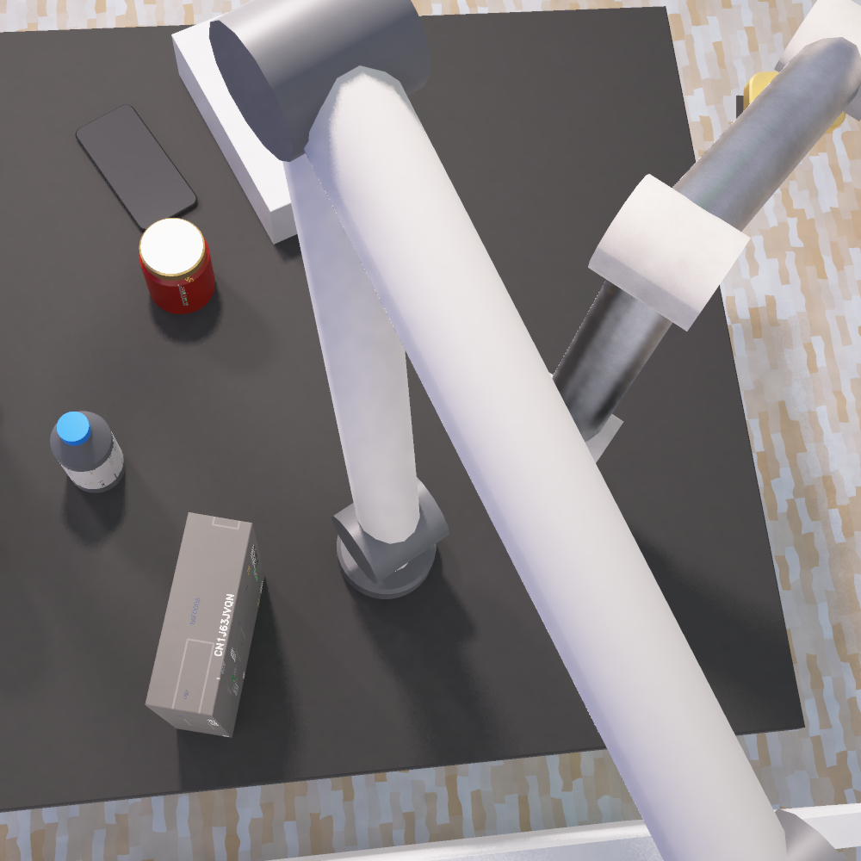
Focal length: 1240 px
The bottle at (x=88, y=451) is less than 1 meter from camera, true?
no

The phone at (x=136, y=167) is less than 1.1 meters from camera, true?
no

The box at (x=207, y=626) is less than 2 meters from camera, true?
yes

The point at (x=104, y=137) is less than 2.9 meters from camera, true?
yes

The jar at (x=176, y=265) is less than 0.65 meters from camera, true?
no

